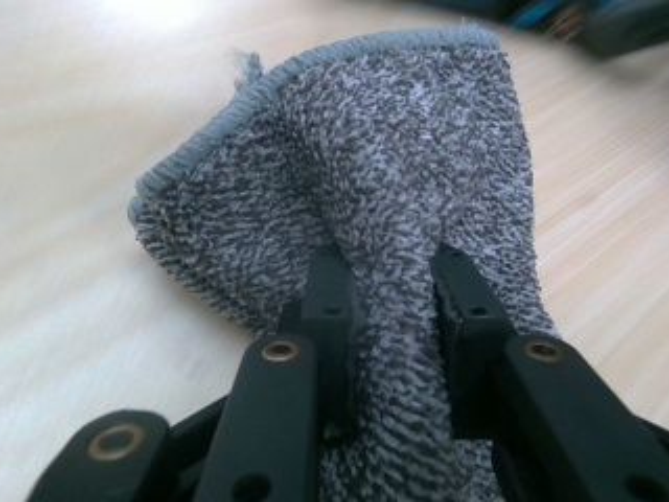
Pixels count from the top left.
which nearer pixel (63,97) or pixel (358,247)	pixel (358,247)
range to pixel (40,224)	0.123 meters
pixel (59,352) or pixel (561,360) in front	pixel (561,360)
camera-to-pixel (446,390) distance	0.077 meters
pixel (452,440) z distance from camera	0.078 meters
